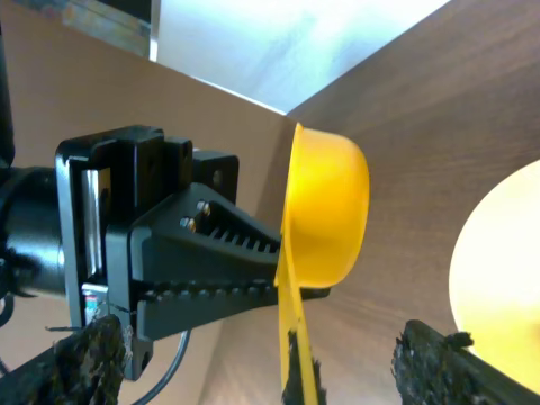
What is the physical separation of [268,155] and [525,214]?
2.519 feet

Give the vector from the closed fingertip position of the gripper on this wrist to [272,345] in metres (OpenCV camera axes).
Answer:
(0.006, 0.203, 0.511)

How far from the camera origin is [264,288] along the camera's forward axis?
14.3 centimetres

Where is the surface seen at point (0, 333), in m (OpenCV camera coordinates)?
(-0.573, 0.279, 0.761)

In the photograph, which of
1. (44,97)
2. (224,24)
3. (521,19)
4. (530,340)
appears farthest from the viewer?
(44,97)

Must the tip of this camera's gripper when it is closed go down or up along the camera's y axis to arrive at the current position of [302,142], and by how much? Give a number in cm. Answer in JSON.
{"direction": "up", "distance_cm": 5.6}

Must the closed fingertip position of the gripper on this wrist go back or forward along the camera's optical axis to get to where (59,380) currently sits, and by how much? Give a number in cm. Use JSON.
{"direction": "back", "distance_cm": 2.9}

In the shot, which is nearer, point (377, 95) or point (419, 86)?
point (419, 86)

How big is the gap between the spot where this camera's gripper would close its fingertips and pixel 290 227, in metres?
0.04

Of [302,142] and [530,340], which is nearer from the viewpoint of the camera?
[302,142]

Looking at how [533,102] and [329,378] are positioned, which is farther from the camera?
[329,378]

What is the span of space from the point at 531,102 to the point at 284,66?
509 millimetres

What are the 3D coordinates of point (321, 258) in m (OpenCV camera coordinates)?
(0.017, 0.019, 0.125)

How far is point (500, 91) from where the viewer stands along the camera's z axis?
0.34m

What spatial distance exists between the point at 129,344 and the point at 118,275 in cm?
2.9

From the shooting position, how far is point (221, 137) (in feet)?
3.03

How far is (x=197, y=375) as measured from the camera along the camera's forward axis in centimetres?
89.3

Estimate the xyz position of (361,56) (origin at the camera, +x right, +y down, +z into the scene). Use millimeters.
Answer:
(158, -252, 632)

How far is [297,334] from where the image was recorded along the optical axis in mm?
83

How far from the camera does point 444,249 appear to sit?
343 mm

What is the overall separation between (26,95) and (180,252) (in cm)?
88.7

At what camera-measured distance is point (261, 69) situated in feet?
2.54

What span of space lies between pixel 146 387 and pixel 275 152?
646 mm

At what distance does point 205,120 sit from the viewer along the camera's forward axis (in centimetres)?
91.3

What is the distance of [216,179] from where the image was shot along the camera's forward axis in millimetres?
212

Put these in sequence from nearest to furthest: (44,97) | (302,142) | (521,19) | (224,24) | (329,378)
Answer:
(302,142) < (521,19) < (329,378) < (224,24) < (44,97)

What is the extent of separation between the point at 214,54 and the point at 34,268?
71.4 centimetres
